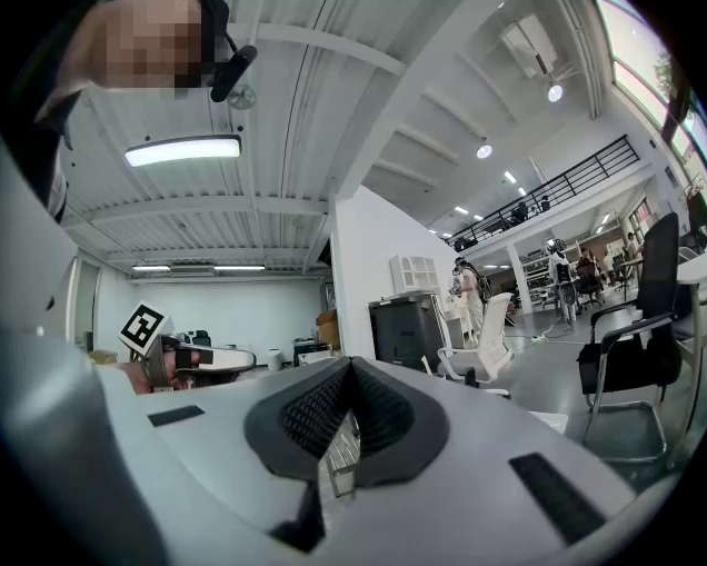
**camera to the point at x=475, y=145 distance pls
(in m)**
~3.87 m.

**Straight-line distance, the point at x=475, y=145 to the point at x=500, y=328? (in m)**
~6.42 m.

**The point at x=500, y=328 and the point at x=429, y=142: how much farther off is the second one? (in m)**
~3.13 m.

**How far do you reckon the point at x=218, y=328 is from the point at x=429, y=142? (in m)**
~8.16 m.

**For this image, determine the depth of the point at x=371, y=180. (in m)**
~5.34 m.

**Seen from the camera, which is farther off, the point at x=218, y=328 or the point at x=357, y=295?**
The point at x=218, y=328.

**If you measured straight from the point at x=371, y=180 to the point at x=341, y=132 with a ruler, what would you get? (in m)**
~4.58 m.

